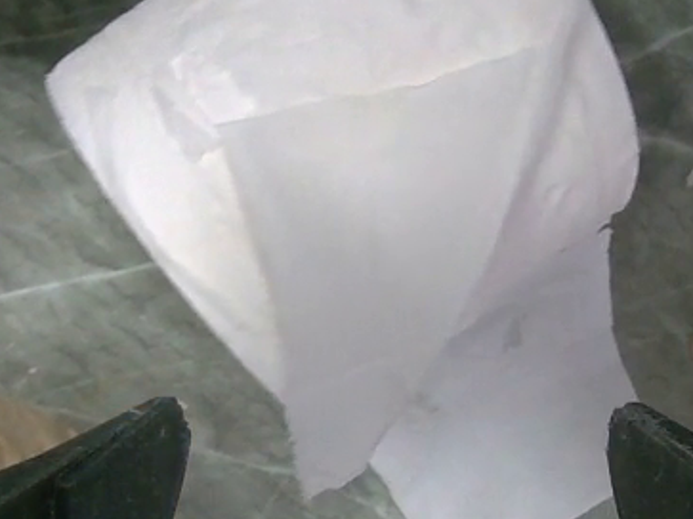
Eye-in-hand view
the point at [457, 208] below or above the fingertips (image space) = Above.
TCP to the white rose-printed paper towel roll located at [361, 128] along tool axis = 3.8 cm.
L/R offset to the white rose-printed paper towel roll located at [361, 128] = Left by 0.9 cm.
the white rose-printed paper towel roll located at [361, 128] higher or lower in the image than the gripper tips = Higher.
